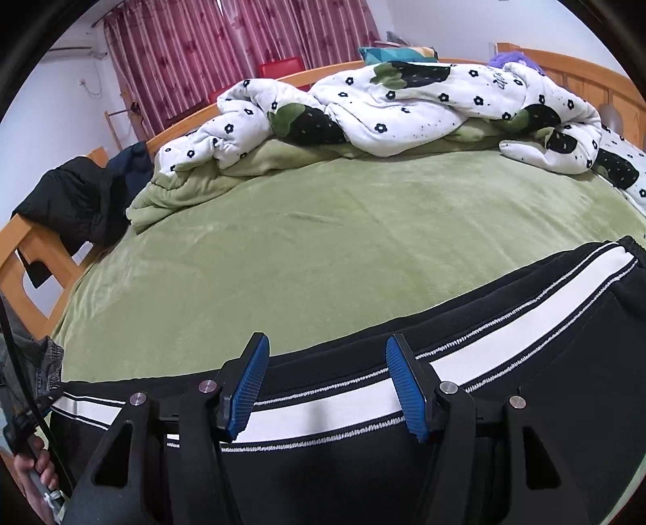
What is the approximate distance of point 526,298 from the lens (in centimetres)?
17.5

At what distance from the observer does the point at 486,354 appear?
16.0 centimetres

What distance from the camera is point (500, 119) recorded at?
15.73 inches

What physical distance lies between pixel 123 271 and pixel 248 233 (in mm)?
412

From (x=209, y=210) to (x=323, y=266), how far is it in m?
0.407

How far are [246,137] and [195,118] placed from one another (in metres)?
0.431

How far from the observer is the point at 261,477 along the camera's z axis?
0.110 meters

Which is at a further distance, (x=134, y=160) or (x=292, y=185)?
(x=134, y=160)

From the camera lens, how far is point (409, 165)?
1.552ft

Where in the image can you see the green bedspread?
(343, 226)

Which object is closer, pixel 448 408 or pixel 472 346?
pixel 448 408

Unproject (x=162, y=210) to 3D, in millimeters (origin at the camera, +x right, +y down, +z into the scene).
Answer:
(-512, -202, 632)

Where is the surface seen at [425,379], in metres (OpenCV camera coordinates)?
(0.035, 0.037, 0.079)

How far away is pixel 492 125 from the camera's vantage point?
429 millimetres

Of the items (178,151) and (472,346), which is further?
(178,151)

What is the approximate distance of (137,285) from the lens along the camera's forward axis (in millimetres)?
416

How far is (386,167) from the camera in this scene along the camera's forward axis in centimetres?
48.4

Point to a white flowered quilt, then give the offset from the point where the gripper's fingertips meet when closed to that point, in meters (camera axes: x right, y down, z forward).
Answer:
[404,97], offset (0.180, -0.457, 0.330)

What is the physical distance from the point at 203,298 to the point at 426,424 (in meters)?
0.337
